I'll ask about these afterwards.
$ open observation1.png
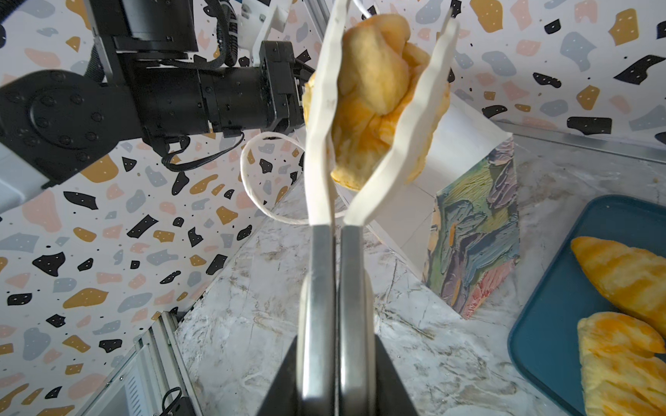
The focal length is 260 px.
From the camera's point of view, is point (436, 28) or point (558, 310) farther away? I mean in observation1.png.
point (436, 28)

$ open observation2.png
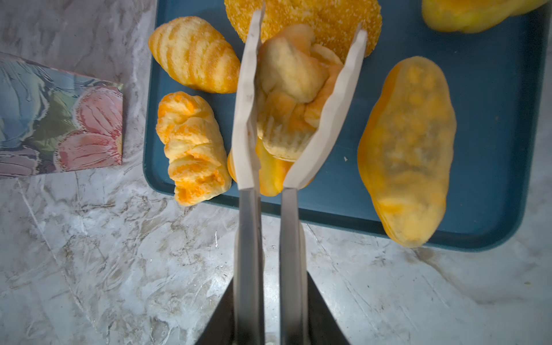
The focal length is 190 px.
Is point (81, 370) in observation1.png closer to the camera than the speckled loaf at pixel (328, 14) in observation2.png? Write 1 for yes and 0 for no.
0

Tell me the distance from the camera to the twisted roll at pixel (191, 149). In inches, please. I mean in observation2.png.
about 7.7 inches

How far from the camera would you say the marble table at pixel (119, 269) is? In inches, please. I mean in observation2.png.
about 11.4 inches

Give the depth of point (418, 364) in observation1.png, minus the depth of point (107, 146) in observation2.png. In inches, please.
4.1 inches

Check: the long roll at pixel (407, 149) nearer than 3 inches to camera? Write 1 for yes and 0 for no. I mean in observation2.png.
0

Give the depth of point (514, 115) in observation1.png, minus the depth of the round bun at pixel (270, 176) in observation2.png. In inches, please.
12.9 inches

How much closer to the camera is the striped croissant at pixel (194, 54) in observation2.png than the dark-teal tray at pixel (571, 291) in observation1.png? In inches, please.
5.1 inches

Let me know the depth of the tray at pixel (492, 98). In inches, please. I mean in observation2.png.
about 6.2 inches

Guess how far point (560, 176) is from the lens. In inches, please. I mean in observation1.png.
about 15.9 inches

